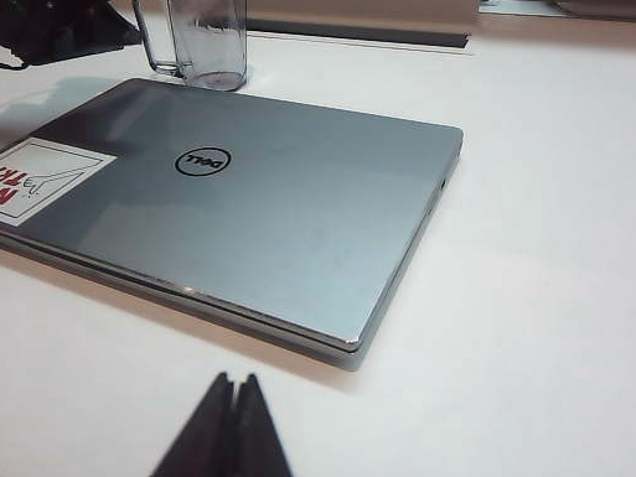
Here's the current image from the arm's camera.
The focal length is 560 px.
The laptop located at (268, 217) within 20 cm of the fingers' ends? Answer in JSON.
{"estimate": false}

